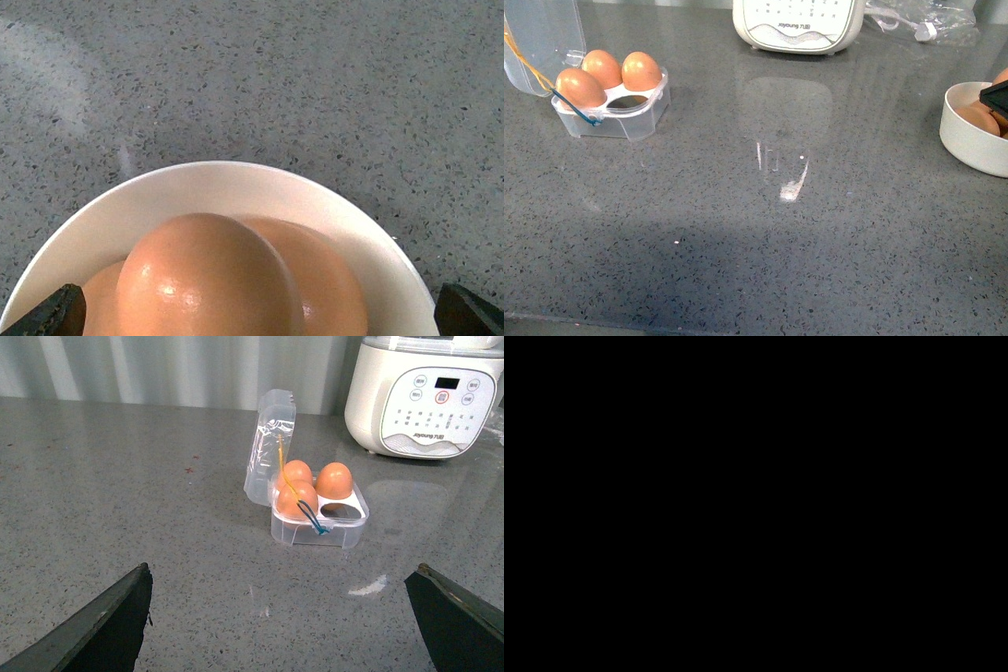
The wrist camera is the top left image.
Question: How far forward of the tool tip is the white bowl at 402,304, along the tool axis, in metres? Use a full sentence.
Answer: In the gripper's forward direction, the gap from the tips to the white bowl at 402,304 measures 0.013 m.

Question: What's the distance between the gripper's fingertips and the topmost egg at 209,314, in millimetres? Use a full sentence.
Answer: The straight-line distance between the gripper tips and the topmost egg at 209,314 is 19 mm.

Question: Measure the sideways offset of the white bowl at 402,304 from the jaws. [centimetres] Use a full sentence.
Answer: Relative to the jaws, the side-to-side position of the white bowl at 402,304 is 4.3 cm right.

